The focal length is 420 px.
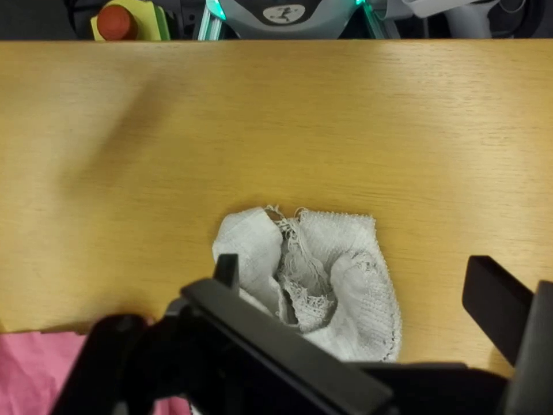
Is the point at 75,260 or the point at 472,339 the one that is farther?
the point at 75,260

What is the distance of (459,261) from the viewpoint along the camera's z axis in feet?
1.30

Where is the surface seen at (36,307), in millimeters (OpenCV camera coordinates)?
(-263, 110, 461)

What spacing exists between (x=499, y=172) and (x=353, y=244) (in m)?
0.15

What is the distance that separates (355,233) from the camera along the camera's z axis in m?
0.40

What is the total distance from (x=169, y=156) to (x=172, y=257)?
10.3cm

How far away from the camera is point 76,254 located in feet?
1.47

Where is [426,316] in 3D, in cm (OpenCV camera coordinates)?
(14.3, 10.4, 40.5)

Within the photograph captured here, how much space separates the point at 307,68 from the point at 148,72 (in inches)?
6.22

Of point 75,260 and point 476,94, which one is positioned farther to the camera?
point 75,260

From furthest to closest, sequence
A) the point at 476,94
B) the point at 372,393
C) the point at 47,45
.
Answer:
the point at 47,45 > the point at 476,94 > the point at 372,393

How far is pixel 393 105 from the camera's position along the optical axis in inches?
15.39

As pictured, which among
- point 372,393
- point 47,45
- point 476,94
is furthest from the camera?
point 47,45

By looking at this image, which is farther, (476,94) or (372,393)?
(476,94)

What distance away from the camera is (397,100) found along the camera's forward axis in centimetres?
39.0

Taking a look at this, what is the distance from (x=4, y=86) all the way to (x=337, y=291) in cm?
40.0

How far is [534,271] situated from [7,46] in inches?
22.15

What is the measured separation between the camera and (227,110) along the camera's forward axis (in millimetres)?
412

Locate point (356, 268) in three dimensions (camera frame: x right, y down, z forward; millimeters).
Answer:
(74, 57, 395)

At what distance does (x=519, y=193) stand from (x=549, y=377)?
0.35m

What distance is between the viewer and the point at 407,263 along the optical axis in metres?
0.40

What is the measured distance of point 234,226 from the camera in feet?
1.32

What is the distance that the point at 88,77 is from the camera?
1.405ft
